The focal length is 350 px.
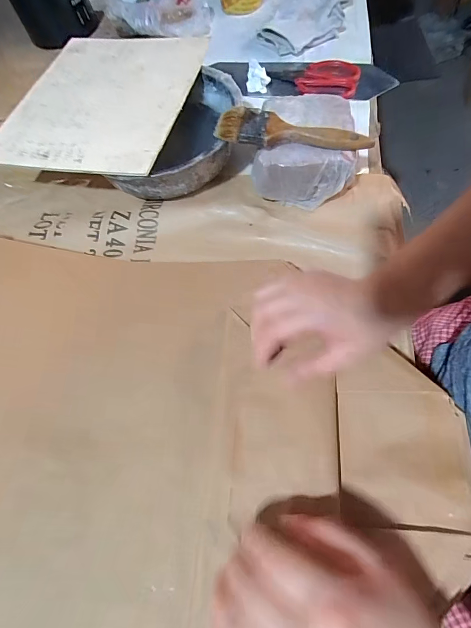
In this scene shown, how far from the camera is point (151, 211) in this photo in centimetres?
45.6

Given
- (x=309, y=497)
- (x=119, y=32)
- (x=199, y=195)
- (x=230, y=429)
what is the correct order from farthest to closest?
(x=119, y=32), (x=199, y=195), (x=230, y=429), (x=309, y=497)

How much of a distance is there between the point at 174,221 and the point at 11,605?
0.374m

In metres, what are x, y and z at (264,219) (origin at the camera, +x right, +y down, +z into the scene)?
(0.037, -0.121, 0.430)

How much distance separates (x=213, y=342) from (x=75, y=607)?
0.696 ft

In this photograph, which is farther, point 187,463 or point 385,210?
point 385,210

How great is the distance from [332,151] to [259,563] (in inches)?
14.91

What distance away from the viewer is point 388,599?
190 mm

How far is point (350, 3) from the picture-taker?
2.006 feet

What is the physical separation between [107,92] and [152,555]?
0.534 metres

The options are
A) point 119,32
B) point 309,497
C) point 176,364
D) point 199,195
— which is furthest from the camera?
point 119,32

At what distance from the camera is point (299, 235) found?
41.3 centimetres

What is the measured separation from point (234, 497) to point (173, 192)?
344mm

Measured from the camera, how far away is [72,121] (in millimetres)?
443

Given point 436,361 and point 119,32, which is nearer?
point 436,361

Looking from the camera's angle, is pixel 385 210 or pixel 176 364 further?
pixel 385 210

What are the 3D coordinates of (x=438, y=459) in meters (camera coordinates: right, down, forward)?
(0.150, 0.105, 0.267)

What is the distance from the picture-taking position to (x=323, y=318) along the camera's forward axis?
0.260m

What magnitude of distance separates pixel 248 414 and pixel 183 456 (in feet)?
0.207

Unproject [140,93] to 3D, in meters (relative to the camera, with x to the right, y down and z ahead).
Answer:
(-0.130, -0.305, 0.457)

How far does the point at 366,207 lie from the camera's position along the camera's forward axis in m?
0.416

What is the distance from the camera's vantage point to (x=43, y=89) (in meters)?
0.485

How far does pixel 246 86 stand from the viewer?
1.831 ft
